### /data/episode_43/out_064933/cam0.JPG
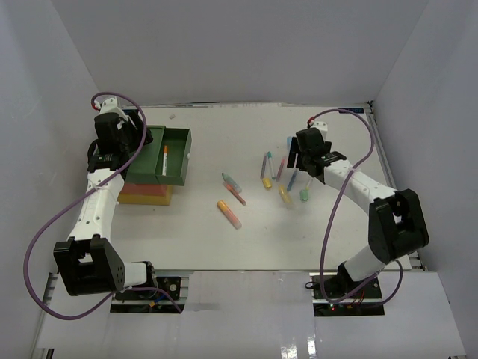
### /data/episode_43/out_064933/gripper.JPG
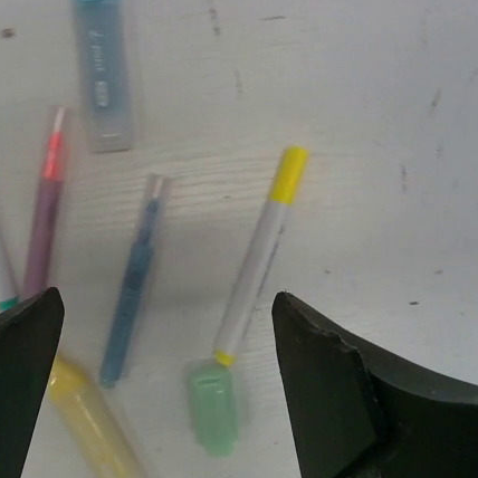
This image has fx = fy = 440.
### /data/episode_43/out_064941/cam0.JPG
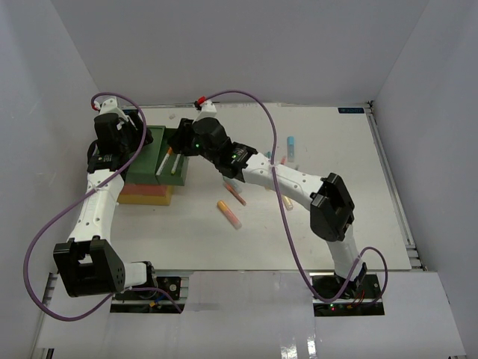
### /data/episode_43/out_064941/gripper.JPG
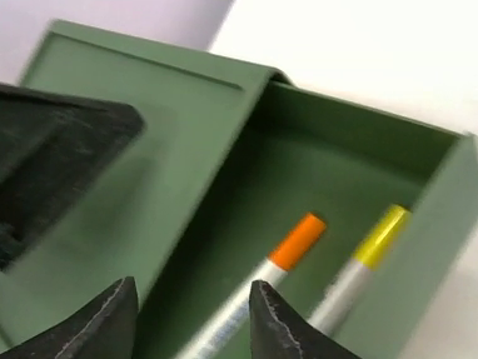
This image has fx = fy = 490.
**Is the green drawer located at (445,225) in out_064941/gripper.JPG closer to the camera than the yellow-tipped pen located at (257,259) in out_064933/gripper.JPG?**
Yes

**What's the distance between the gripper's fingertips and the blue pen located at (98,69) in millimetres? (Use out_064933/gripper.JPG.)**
143

